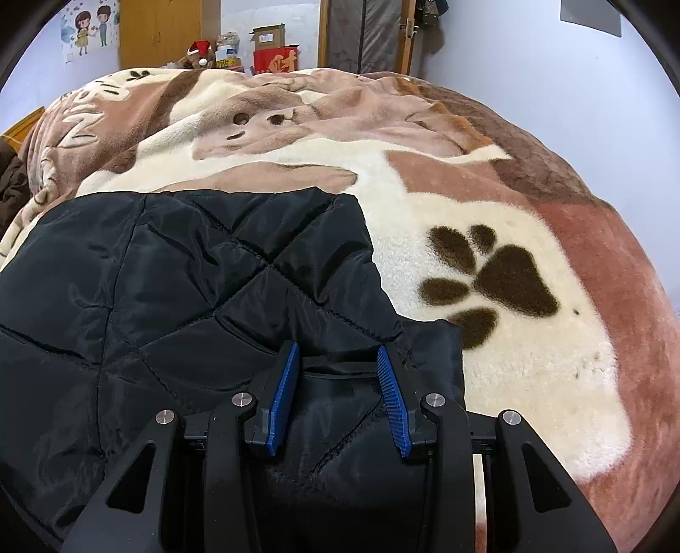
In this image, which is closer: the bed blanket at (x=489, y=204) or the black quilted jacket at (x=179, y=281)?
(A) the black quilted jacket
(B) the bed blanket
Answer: A
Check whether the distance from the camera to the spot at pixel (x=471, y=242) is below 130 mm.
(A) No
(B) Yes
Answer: A
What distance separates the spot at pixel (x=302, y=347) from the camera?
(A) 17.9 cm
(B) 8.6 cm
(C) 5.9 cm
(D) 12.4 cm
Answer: D
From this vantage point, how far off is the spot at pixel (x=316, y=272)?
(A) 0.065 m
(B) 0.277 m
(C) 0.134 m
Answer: C
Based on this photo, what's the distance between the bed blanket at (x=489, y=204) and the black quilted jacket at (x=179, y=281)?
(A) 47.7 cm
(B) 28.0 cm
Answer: B
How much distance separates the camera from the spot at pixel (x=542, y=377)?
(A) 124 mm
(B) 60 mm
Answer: A
